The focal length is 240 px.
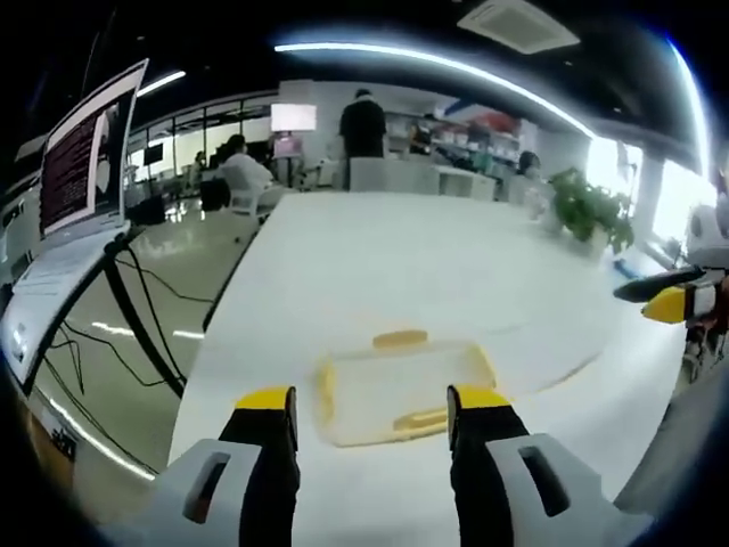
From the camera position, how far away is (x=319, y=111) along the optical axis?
3.906 meters

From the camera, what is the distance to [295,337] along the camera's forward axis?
10.76 inches

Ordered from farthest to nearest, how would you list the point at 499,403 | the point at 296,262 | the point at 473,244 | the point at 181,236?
the point at 181,236 > the point at 473,244 > the point at 296,262 > the point at 499,403

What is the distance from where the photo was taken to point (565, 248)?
63.0 centimetres

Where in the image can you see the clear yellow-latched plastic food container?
(401, 390)

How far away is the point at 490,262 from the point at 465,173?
310.8cm

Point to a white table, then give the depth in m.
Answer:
[456,274], 0.428 m

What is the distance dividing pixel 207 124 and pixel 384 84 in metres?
3.867

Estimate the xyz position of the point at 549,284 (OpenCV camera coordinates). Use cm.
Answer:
(38.2, 2.1, 41.5)

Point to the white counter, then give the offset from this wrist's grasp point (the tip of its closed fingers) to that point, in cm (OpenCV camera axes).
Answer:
(433, 262), offset (12.4, -7.3, 33.8)

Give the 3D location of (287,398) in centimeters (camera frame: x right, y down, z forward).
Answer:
(-3.5, 5.2, 8.8)

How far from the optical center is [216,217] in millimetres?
3284

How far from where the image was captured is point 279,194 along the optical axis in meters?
2.095

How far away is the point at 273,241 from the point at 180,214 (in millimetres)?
4501

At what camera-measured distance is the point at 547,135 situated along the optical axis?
3.747 meters

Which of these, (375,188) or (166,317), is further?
(166,317)

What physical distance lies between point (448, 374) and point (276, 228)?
53.8cm

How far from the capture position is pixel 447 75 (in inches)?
131.53

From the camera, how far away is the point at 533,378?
219mm
